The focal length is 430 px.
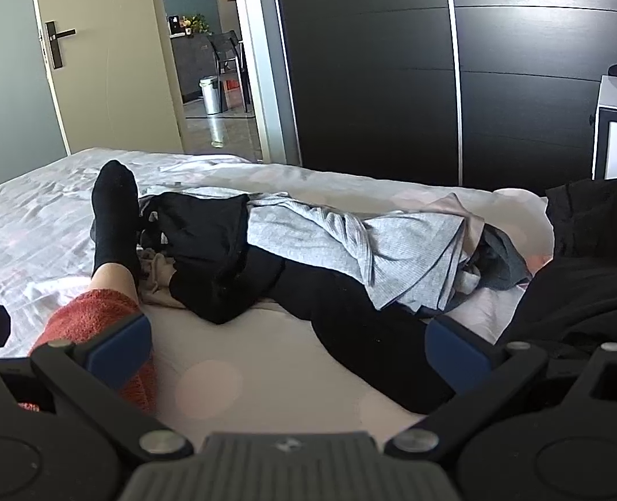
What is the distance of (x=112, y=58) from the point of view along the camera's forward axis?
199.9 cm

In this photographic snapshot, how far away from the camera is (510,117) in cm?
133.3

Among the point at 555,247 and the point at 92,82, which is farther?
the point at 92,82

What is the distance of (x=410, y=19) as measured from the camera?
139.3 cm

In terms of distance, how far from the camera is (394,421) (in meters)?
0.319

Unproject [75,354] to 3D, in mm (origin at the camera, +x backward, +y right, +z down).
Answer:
(-87, -53, 25)

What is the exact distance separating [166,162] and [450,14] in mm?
1085

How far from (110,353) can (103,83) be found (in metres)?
2.349

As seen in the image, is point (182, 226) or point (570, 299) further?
point (182, 226)

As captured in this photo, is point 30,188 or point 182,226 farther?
point 30,188

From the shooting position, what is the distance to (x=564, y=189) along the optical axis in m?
0.439

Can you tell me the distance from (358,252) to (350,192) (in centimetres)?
30.9

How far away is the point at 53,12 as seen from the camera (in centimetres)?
164.4

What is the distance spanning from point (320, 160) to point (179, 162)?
42.25 inches

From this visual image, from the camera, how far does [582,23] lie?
1.009 metres

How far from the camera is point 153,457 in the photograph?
0.054 meters

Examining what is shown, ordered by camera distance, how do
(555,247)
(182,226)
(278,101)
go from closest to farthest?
(555,247) < (182,226) < (278,101)

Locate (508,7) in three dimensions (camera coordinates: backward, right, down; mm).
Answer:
(-1140, 673, -783)

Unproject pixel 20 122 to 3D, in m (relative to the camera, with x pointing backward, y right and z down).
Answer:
(-1.755, -1.461, -0.625)

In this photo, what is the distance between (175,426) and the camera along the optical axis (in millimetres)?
337

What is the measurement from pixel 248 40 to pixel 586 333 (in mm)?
2013

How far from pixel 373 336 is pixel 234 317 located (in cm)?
15.8

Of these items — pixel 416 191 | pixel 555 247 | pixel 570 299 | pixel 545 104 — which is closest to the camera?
pixel 570 299
